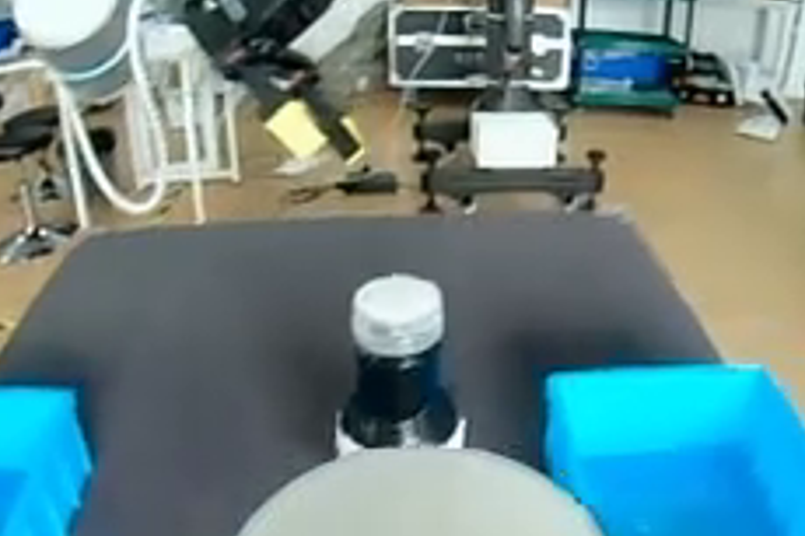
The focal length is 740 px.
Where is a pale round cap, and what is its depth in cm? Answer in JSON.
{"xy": [400, 306], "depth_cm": 32.8}
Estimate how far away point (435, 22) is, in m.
3.445
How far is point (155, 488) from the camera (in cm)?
49.5
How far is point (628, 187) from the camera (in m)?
2.989
